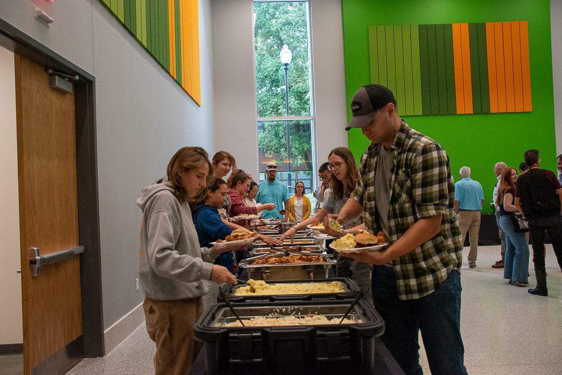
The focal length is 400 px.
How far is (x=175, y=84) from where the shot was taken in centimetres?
579

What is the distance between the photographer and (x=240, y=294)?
73.2 inches

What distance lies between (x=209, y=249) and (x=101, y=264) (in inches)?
56.7

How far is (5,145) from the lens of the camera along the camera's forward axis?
10.4ft

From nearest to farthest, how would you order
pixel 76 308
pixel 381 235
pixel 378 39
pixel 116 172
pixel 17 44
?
pixel 381 235 → pixel 17 44 → pixel 76 308 → pixel 116 172 → pixel 378 39

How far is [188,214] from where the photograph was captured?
185 centimetres

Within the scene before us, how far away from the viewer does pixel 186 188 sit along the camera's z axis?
1.81 metres

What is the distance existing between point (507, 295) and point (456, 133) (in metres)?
5.39

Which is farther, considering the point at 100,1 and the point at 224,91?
the point at 224,91

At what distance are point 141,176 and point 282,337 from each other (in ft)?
11.2

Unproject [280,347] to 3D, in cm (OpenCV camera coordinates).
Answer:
(0, 48, 122)

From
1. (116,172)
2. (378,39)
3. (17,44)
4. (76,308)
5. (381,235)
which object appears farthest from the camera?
(378,39)

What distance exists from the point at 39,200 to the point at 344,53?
7.99 m

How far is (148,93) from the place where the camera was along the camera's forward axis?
15.0 feet

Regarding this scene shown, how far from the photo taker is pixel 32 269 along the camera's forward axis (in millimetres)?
2469

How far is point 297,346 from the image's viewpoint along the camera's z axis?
4.00ft

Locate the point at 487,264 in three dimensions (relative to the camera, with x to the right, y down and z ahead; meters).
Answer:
(3.37, 1.25, 6.57)

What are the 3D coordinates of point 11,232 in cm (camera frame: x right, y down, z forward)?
(-215, 35, 321)

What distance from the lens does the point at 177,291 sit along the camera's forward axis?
1706 millimetres

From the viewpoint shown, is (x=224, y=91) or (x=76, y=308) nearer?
(x=76, y=308)

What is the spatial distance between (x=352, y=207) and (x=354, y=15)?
8468mm

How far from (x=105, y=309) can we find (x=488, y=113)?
29.6 ft

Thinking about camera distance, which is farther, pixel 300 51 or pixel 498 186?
pixel 300 51
